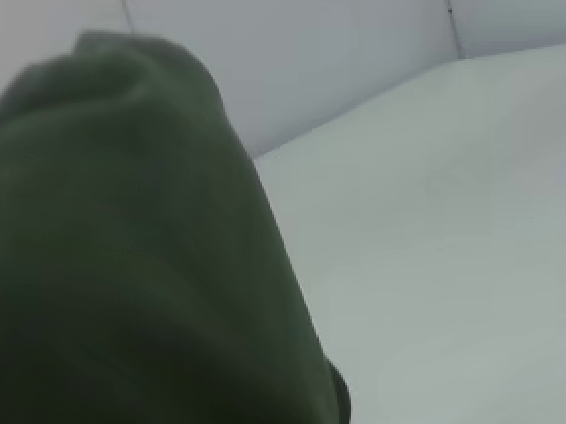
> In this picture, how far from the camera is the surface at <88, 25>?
~40.1 in
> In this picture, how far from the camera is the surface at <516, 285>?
~24.2 in
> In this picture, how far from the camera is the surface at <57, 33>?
~39.4 in
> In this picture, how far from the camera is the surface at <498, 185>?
~31.5 in
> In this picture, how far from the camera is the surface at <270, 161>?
~43.1 in
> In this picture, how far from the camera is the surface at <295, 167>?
~40.9 in
